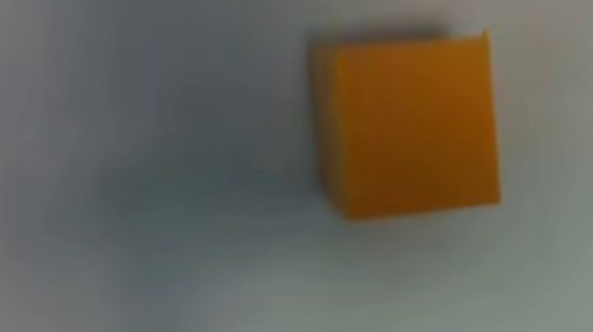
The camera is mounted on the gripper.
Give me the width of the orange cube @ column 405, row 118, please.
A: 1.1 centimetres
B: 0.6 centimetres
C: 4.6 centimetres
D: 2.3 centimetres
C
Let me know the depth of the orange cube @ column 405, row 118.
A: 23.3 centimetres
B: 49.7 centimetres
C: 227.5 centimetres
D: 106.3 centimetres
A
